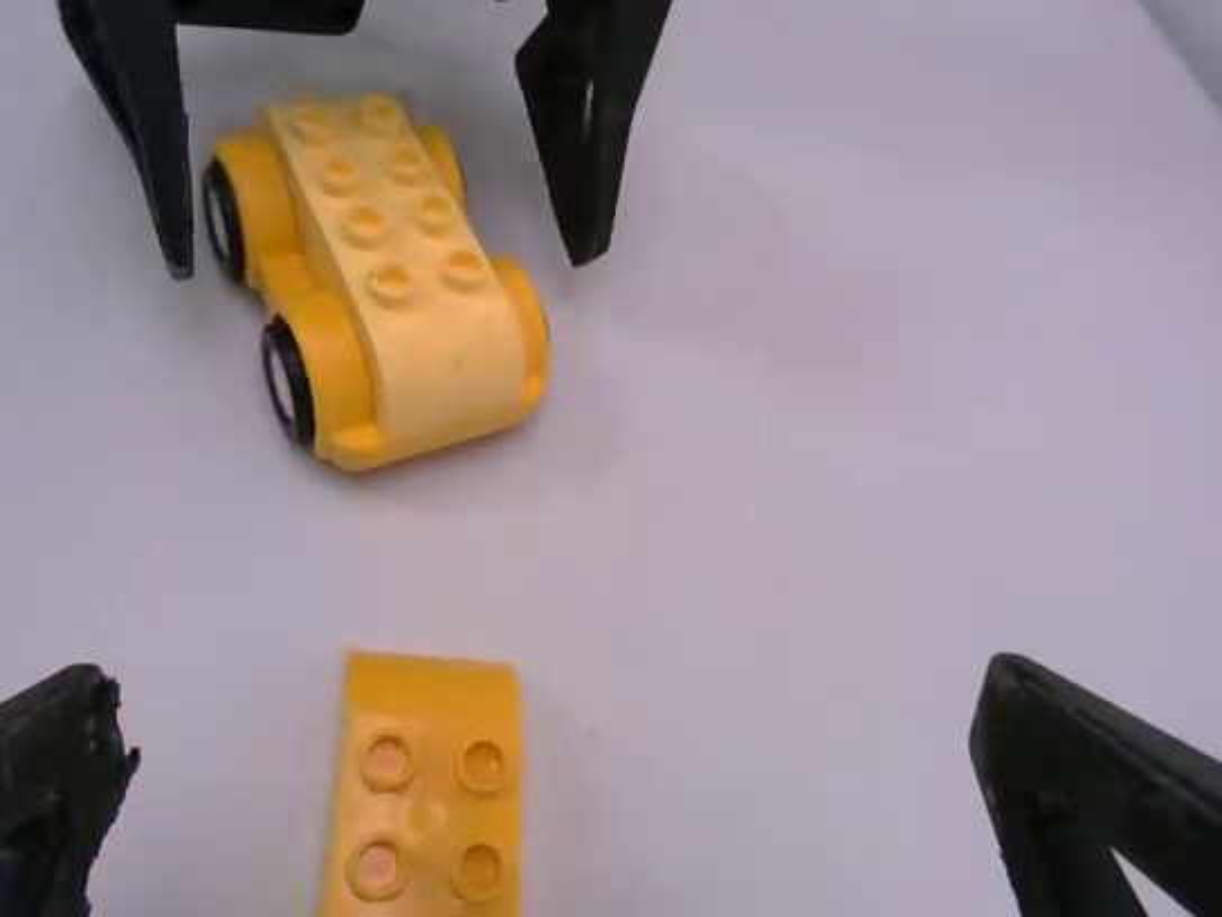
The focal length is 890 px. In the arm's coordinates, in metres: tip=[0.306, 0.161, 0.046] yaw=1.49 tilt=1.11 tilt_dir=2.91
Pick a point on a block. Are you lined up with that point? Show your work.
Block: at (421, 783)
Where the gripper would land, going straight down: (437, 820)
Offset right in the picture ≈ -0.003 m
Offset up in the picture ≈ 0.006 m
Picture right, in the arm's axes = (cos(yaw), sin(yaw)) = (cos(1.49), sin(1.49)) = (0.081, 0.997)
Picture up, in the arm's axes = (-sin(yaw), cos(yaw)) = (-0.997, 0.081)
Move = offset right × picture right + offset up × picture up = -0.003 × (0.081, 0.997) + 0.006 × (-0.997, 0.081) = (-0.006, -0.003) m
Target = tip + move = (0.306, 0.161) + (-0.006, -0.003) = (0.300, 0.158) m
Distance to move = √((-0.006)² + (-0.003)²) = 0.007 m
Lined up (within 0.02 m)? 0.007 < 0.02, so yes
